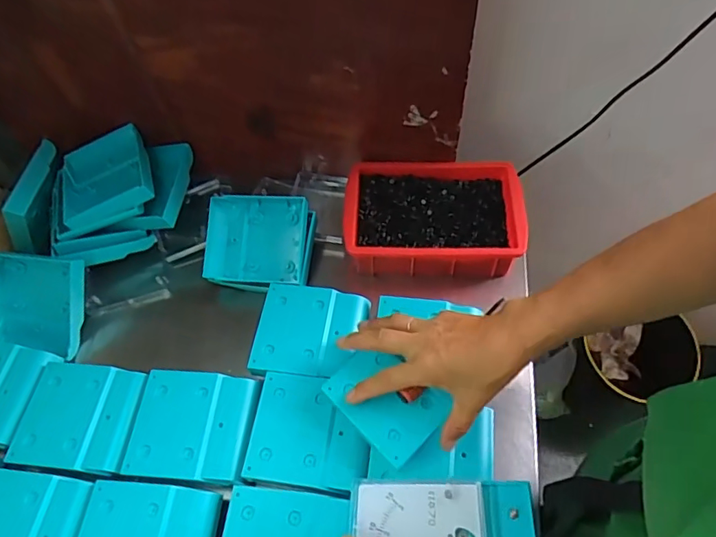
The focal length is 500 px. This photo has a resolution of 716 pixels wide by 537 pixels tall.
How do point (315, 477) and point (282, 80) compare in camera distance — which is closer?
point (315, 477)

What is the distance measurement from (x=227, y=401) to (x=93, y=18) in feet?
1.319

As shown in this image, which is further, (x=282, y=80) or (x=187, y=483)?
(x=282, y=80)

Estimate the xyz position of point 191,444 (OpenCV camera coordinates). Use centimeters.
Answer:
(-15.9, 16.8, 48.0)

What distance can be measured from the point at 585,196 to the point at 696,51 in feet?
0.952

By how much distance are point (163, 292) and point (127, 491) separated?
24.5cm

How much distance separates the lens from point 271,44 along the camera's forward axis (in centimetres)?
49.6

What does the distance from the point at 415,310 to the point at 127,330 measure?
35.0 cm

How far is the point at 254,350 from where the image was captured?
52.7cm

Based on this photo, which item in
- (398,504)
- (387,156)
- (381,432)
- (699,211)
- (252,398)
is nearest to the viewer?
(398,504)

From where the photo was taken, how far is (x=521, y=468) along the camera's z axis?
1.601 ft

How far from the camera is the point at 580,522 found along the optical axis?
366 mm

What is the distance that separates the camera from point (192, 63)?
52.9 centimetres

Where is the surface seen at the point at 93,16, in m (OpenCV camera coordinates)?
(-0.262, -0.249, 0.498)

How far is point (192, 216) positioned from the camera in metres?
0.656

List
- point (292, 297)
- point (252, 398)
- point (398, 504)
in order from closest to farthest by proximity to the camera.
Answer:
point (398, 504) < point (252, 398) < point (292, 297)

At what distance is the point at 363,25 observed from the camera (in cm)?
46.7

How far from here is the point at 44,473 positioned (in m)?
0.474

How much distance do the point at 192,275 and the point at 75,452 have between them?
0.235m

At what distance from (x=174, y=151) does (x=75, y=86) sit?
0.125 metres

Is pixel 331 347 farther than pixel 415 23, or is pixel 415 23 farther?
pixel 331 347

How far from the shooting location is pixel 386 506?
33.0cm

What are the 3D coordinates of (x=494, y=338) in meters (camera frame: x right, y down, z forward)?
(0.112, 0.057, 0.414)
